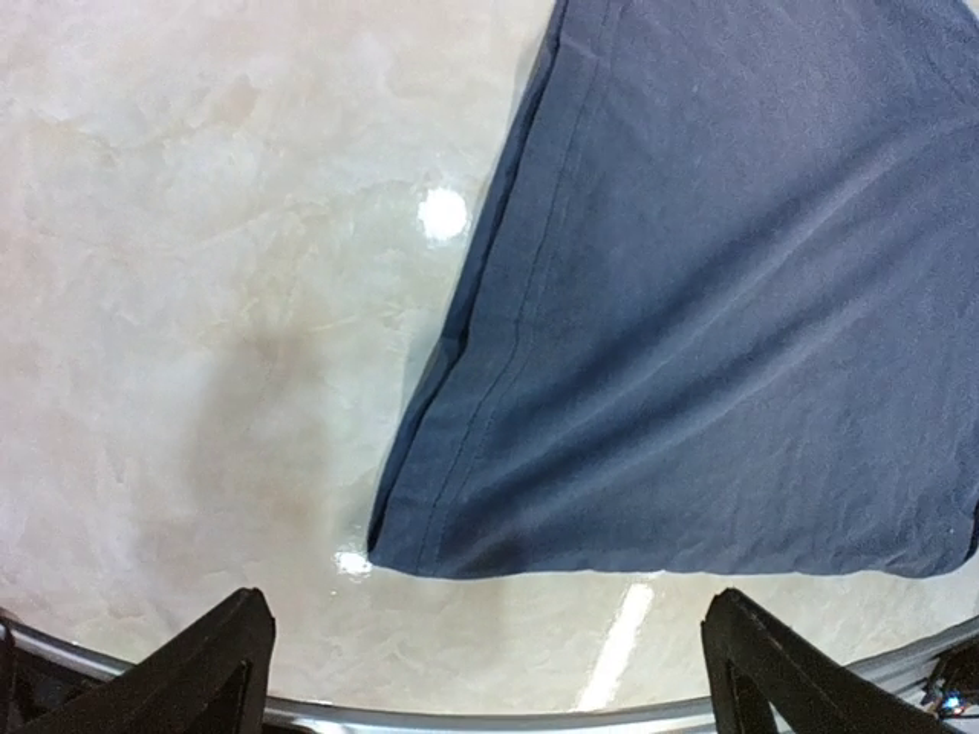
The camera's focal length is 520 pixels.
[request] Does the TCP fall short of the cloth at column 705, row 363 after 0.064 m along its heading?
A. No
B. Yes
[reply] B
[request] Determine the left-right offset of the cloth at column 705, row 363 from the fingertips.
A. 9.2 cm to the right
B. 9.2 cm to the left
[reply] A
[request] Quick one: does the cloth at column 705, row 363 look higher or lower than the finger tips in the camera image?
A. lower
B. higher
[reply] B
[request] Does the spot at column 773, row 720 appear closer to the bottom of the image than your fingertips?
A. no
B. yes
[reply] B
